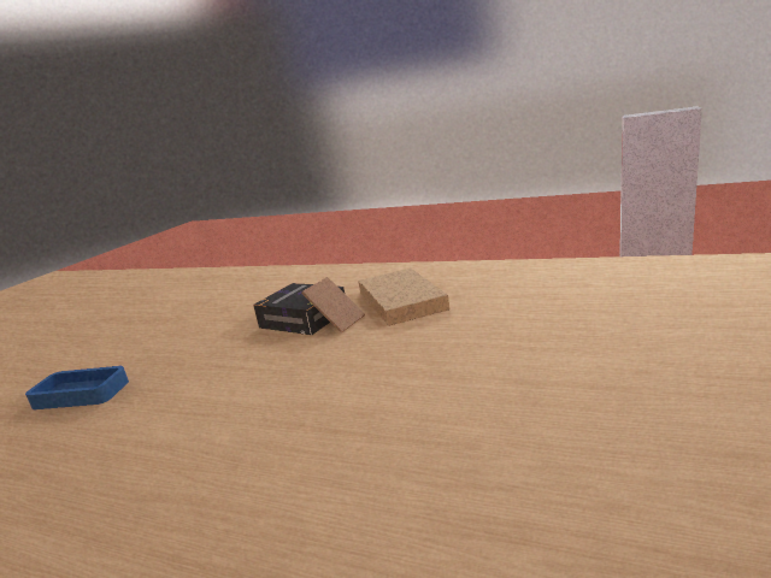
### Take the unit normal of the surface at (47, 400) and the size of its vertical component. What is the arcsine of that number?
~1 degree

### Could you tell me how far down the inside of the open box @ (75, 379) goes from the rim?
~15 mm

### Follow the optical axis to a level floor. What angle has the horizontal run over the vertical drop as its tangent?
~70 degrees

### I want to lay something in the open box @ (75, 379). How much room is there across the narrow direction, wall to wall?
~44 mm

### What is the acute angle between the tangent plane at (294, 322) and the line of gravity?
~0 degrees

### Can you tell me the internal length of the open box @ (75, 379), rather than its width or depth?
~91 mm

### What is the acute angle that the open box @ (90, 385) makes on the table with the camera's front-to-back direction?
~82 degrees

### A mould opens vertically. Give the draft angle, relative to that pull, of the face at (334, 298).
~46 degrees

